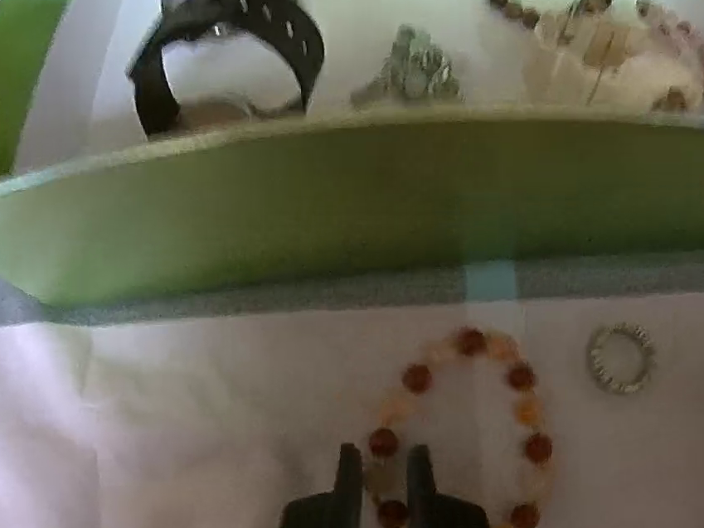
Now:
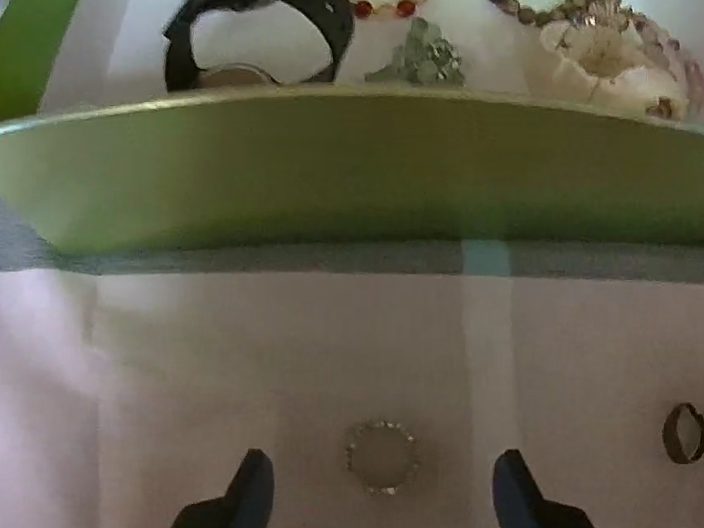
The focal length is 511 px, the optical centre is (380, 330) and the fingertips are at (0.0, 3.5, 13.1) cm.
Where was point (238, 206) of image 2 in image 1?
[223, 249]
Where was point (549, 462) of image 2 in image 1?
[573, 496]
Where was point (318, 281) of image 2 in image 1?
[309, 323]
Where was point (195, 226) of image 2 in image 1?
[181, 272]
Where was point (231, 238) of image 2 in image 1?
[221, 281]
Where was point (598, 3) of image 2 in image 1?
out of view
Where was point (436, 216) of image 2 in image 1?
[435, 241]
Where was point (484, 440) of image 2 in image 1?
[497, 475]
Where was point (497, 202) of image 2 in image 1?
[500, 221]
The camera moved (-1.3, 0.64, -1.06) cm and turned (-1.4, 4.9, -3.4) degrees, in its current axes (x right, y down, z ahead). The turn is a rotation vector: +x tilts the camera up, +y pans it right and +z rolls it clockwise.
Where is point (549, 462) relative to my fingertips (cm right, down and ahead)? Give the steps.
In image 1: (573, 496)
Lens distortion: too large to triangulate
Depth by eye ≈ 15.0 cm
Right of the camera ≈ 5.3 cm
Down from the camera ≈ 4.1 cm
From the fingertips = (right, down, depth) − fingertips = (5.3, 4.1, 15.0) − (0.0, 3.5, 13.1) = (5.3, 0.6, 1.9) cm
Would closing now pinch that exact spot? no
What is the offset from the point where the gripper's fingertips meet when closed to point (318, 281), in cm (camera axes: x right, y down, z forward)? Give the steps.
In image 1: (309, 323)
Lens distortion: small
With the camera's turn undone = (309, 323) rotated by (1.4, -4.9, 3.4) degrees = (265, 305)
Parallax in x = 265 − 318 = -53 px
Pixels from centre = 265 − 380 = -115 px
Depth = (focal length × move right − pixels from centre × move ahead) / parallax = (511 × (-1.3) − (-115) × (-1.06)) / (-53) = (-664.3 − 121.9) / (-53) = -786.2 / (-53) = 14.8 cm
Right of the camera = (x − centre x) × depth / focal length = (318 − 380) × 14.8 / 511 = -1.8 cm
Down from the camera = (y − centre y) × depth / focal length = (281 − 330) × 14.8 / 511 = -1.4 cm
From the fingertips = (right, down, depth) − fingertips = (-1.8, -1.4, 14.8) − (0.0, 3.5, 13.1) = (-1.8, -4.9, 1.7) cm
Would closing now pinch that exact spot? no
